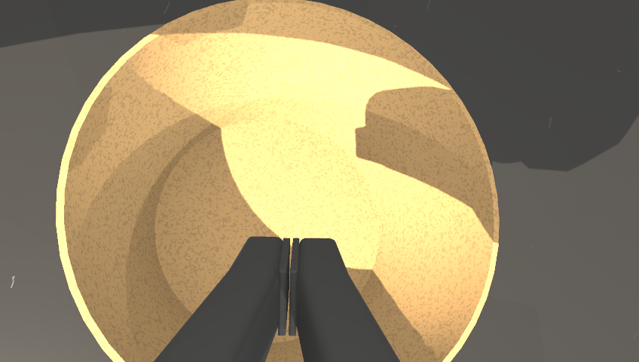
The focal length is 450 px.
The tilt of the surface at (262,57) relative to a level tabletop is 75 deg.
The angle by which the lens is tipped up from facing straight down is 20 deg.
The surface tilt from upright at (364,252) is 90 deg.
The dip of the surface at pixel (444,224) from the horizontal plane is 76 deg.
